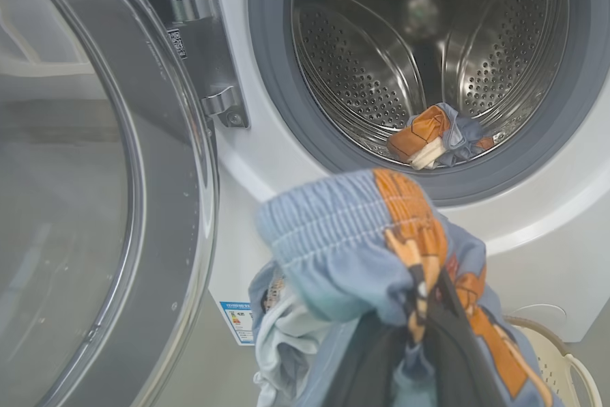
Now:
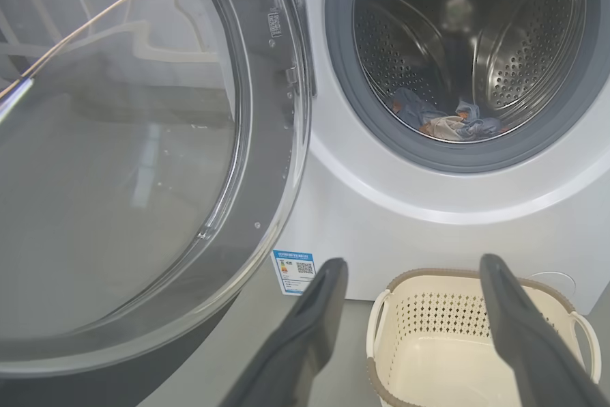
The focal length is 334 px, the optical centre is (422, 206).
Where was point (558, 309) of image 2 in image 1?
[551, 351]
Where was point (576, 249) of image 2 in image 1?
[566, 280]
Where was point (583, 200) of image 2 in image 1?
[573, 229]
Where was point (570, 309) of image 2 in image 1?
[564, 351]
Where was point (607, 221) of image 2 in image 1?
[599, 249]
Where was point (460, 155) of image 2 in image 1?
[431, 186]
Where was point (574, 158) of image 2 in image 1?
[562, 183]
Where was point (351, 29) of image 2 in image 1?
[284, 43]
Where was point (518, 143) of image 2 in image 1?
[497, 171]
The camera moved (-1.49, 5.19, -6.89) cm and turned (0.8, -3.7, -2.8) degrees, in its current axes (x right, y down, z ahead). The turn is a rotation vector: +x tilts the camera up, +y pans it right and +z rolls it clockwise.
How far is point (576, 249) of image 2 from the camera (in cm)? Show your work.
Match in image 1: (566, 280)
Lens distortion: small
With the camera's turn undone = (566, 280) rotated by (-0.8, 3.7, 2.8) degrees = (589, 295)
Parallax in y = 295 - 249 = 46 px
Pixels from centre = 295 - 206 = 89 px
Depth = (focal length * move down - pixels from centre * move ahead) / parallax = (334 * 5.19 - 89 * (-6.89)) / 46 = (1733.46 - (-613.21)) / 46 = 2346.67 / 46 = 51.0 cm
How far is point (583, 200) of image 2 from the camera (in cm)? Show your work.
Match in image 1: (573, 229)
Lens distortion: small
With the camera's turn undone = (573, 229) rotated by (-0.8, 3.7, 2.8) degrees = (599, 243)
Parallax in y = 243 - 200 = 43 px
Pixels from centre = 243 - 206 = 37 px
Depth = (focal length * move down - pixels from centre * move ahead) / parallax = (334 * 5.19 - 37 * (-6.89)) / 43 = (1733.46 - (-254.93)) / 43 = 1988.39 / 43 = 46.2 cm
